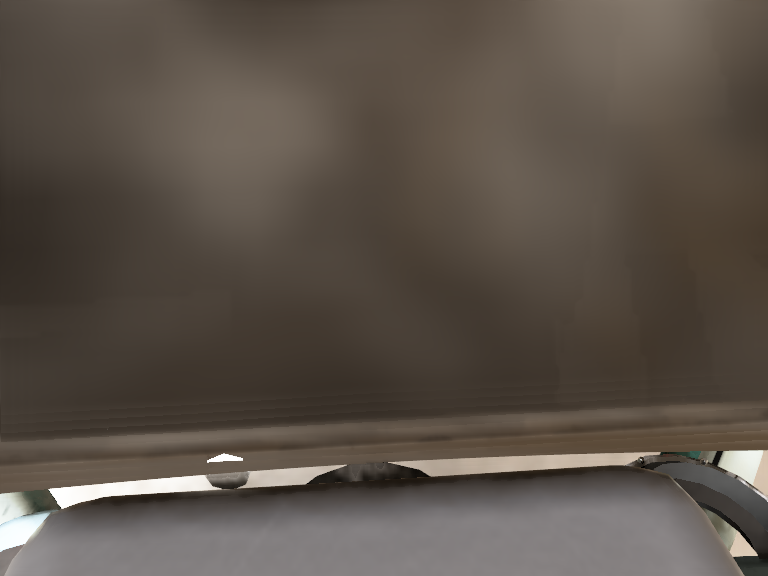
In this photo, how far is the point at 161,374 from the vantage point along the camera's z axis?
1.40 inches

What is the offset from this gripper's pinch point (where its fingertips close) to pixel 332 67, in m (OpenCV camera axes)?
(0.003, -0.007, -0.089)

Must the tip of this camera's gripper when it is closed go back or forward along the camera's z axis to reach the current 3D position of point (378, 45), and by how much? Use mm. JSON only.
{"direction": "back", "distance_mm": 89}

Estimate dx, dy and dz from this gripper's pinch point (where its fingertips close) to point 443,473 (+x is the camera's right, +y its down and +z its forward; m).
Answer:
(0.079, 0.236, 0.470)

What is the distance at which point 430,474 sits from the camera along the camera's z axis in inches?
23.66

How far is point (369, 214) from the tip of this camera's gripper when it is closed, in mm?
93

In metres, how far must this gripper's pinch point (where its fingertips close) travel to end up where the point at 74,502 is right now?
0.63

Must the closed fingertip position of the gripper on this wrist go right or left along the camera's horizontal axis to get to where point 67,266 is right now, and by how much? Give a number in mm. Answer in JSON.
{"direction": "left", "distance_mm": 16}

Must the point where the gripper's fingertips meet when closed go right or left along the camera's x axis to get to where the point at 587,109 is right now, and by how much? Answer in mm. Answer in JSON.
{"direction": "right", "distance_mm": 25}

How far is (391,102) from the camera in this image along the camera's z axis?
42mm

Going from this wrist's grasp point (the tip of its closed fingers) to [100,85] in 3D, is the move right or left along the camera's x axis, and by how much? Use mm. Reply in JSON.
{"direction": "left", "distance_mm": 16}

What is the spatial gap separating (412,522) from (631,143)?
36 mm

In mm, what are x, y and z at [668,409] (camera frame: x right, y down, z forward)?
(20, 9, 36)

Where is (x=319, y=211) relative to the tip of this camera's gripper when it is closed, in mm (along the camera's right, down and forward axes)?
(3, 6, -93)

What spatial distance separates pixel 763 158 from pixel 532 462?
62.7cm

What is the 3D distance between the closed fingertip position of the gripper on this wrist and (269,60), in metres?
0.09

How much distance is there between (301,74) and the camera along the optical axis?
0.139ft

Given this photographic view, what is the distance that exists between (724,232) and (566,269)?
1.4 centimetres
